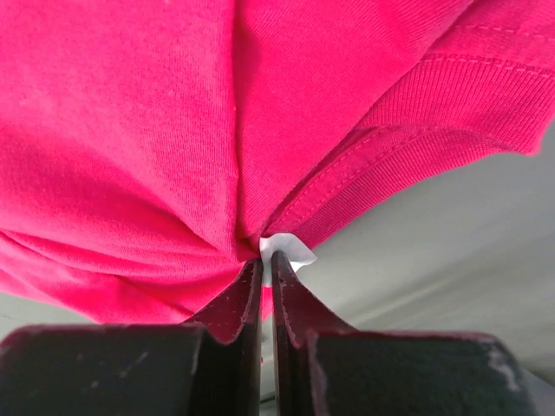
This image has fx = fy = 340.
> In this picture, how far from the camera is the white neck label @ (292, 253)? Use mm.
The distance from the camera to the white neck label @ (292, 253) is 141 millimeters.
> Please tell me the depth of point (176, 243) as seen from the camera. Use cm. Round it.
The estimated depth of point (176, 243) from the camera is 14 centimeters.
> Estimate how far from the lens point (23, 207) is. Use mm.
In this image, the depth of point (23, 207) is roughly 118 millimeters.
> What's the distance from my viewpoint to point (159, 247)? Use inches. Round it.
The distance between the lens and point (159, 247) is 5 inches.
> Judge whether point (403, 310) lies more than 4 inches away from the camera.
yes
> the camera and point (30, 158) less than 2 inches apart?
no
